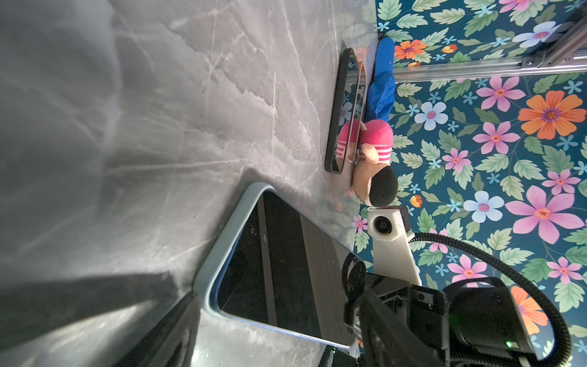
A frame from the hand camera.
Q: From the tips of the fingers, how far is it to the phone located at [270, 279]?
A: About 3.3 cm.
